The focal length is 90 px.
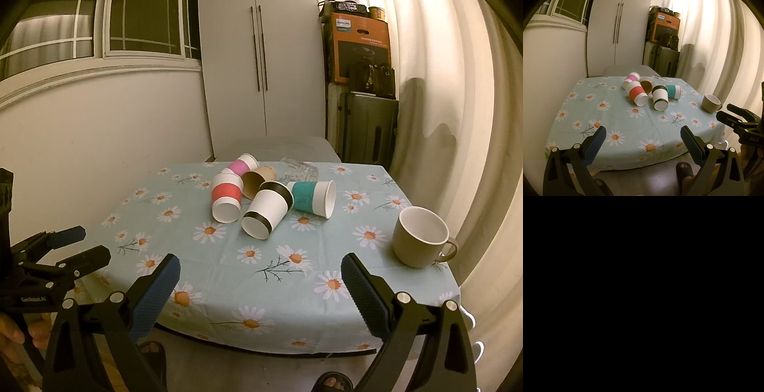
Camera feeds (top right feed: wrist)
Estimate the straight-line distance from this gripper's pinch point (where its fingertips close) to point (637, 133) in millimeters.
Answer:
150

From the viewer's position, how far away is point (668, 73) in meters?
1.29

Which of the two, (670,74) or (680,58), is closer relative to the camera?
(680,58)

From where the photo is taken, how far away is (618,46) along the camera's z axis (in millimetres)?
1311

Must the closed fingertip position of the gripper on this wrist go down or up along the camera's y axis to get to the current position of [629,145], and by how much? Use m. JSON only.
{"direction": "down", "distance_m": 0.084}

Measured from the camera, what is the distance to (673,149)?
0.871 ft

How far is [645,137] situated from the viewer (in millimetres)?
258

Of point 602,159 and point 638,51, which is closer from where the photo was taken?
point 602,159

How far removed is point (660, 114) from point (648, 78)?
20.8 centimetres

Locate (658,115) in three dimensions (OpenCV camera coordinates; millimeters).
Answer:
(52, 54, 340)

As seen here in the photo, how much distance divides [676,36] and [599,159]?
1505 mm

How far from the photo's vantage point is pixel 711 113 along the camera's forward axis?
38.7cm

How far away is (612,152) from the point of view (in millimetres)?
202

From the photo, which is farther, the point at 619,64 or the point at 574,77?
the point at 619,64

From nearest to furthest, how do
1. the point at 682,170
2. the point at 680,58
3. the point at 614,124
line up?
the point at 614,124 < the point at 682,170 < the point at 680,58

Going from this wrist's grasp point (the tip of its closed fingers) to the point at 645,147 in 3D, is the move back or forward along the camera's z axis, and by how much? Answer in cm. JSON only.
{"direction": "forward", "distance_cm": 9.9}

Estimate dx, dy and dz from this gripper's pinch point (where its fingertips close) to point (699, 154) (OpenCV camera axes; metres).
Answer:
(0.049, 0.012, -0.069)

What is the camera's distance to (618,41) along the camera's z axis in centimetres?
126.0

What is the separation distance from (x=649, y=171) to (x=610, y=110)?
1.579ft

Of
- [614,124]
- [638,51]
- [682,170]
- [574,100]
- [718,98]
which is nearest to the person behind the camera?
[614,124]

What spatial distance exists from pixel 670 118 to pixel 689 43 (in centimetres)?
114.4

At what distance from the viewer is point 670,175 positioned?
18.17 inches

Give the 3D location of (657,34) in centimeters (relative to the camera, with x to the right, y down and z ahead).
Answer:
(19.6, -99.2, 111.1)

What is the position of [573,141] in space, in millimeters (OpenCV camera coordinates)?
(-205, 116, 196)

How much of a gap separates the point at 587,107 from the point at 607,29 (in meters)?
1.44

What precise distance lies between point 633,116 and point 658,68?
1.05m

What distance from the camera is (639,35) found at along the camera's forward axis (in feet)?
4.21
